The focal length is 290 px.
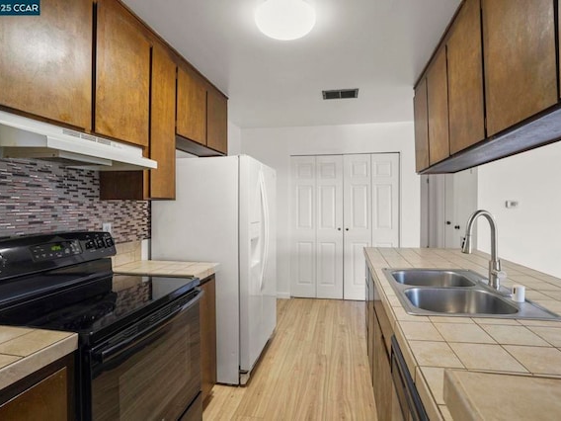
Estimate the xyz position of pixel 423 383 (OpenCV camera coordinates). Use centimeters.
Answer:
(34, 41, 67)

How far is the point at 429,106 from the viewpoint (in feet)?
7.04

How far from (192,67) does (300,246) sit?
261 centimetres

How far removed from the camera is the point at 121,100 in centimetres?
160

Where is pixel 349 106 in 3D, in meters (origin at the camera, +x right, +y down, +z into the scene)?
(0.76, -1.15, 3.16)

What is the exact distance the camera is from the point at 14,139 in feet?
3.62

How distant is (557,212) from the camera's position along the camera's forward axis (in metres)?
3.32

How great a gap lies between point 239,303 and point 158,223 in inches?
34.1

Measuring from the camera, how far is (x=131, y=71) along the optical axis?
167cm

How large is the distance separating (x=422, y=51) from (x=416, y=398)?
2137mm

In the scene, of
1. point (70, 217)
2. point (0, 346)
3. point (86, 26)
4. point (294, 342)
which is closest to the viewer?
point (0, 346)

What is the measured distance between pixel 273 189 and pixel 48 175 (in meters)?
1.67

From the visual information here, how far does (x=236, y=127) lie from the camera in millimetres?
4043

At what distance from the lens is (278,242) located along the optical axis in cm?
412

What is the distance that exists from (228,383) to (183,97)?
2.15 m

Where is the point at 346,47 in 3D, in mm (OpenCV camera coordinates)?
(455, -1114, 1969)

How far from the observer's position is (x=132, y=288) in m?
1.50

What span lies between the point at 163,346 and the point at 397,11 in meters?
2.09

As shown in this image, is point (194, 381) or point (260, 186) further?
point (260, 186)

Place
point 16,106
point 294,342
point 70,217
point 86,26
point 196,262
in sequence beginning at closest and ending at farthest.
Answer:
point 16,106, point 86,26, point 70,217, point 196,262, point 294,342

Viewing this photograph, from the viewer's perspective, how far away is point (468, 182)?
12.6 ft

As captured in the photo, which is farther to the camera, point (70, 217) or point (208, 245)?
point (208, 245)

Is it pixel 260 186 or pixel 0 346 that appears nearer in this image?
pixel 0 346
